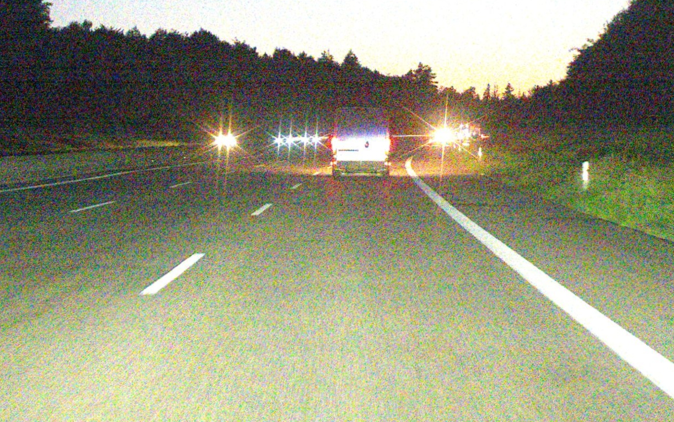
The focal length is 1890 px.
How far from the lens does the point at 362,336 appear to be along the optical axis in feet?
47.1

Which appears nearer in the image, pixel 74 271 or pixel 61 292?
pixel 61 292

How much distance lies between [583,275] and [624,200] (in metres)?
17.7

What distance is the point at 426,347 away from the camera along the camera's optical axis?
1351cm

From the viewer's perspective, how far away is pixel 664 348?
45.0ft

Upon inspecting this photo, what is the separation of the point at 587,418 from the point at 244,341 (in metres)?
4.08

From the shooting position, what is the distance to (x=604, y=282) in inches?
777

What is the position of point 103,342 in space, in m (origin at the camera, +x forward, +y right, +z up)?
(13.60, -1.67, -0.94)

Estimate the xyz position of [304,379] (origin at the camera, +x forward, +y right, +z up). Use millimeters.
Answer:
(11707, -202, -1031)

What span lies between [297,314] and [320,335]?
65.0 inches

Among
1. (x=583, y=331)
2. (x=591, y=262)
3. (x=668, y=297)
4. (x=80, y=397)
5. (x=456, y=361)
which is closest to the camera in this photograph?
(x=80, y=397)

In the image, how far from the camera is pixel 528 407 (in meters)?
10.6

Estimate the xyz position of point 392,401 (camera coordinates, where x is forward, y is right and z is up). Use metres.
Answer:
(10.76, 0.32, -1.07)

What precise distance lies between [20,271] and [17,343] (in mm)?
6689

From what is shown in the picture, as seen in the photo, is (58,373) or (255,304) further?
(255,304)

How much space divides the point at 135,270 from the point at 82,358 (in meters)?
7.70

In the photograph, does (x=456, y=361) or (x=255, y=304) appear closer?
(x=456, y=361)

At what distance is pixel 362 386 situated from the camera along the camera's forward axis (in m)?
11.5

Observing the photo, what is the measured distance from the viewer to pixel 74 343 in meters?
13.5

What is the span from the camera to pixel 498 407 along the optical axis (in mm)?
10534

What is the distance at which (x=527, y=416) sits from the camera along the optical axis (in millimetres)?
10351

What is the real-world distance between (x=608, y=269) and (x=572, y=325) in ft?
20.5

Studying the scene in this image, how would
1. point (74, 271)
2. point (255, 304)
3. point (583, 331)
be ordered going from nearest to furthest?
point (583, 331) → point (255, 304) → point (74, 271)
